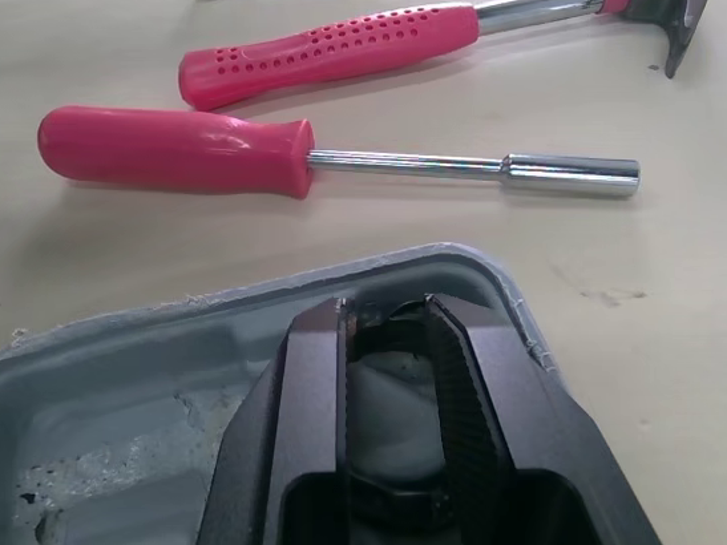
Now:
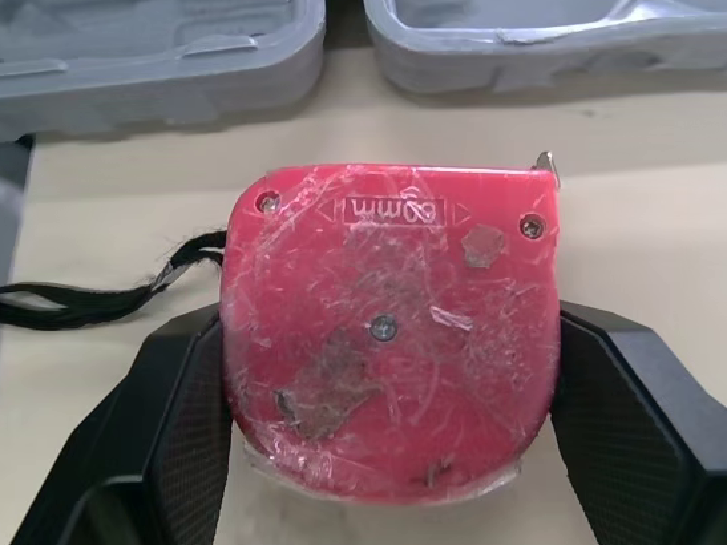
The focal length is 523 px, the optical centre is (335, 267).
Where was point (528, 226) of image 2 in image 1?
moved
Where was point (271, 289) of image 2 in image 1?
moved
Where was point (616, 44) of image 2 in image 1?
moved
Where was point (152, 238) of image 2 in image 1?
out of view
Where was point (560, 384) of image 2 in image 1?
on the gripper
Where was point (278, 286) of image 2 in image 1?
moved
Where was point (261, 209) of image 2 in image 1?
moved
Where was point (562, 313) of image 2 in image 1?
on the gripper
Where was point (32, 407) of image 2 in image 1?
out of view
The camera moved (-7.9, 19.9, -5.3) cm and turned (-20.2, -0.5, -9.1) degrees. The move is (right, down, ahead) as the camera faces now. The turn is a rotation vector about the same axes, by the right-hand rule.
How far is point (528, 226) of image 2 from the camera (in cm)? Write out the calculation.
In image 1: it moved, so can't triangulate
Depth by eye ≈ 8.8 cm
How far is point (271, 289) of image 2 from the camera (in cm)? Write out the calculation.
In image 1: it moved, so can't triangulate
Depth by eye ≈ 8.7 cm
